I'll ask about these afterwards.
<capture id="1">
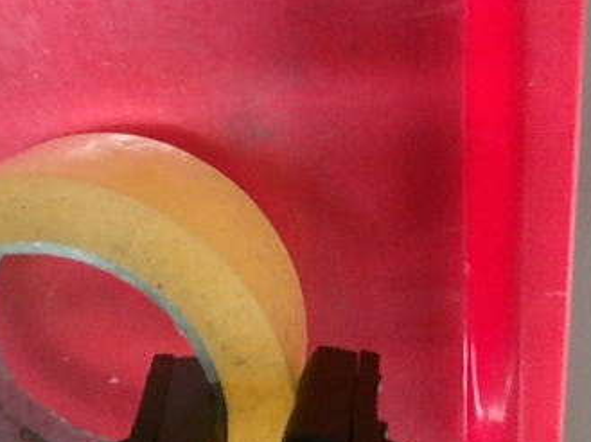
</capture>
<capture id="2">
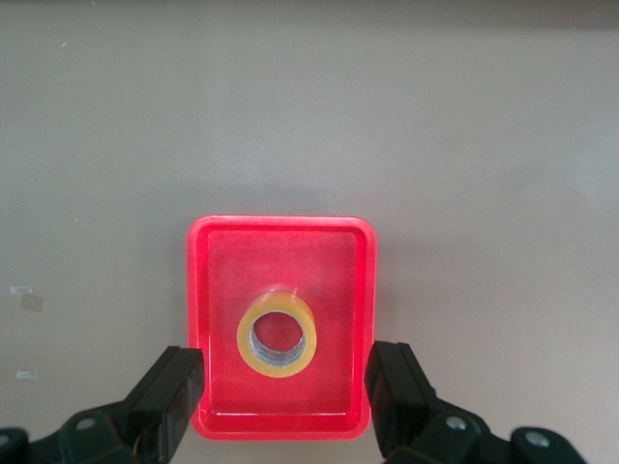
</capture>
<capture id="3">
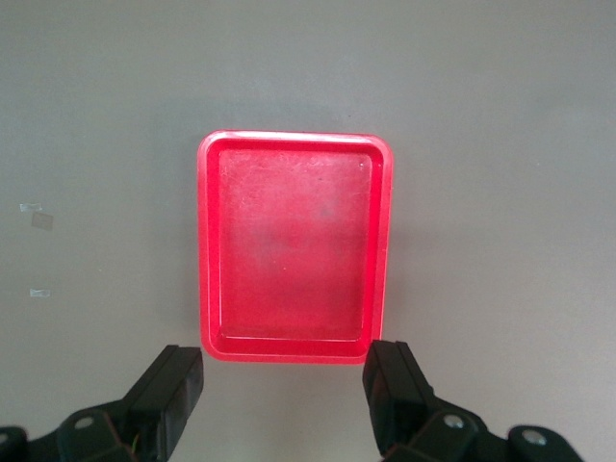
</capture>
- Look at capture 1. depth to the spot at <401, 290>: 9in
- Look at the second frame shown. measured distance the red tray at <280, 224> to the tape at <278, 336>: 7in
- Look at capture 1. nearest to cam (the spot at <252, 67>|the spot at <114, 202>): The spot at <114, 202>
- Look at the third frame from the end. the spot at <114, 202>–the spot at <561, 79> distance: 5in
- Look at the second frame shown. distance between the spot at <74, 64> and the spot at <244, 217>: 13in
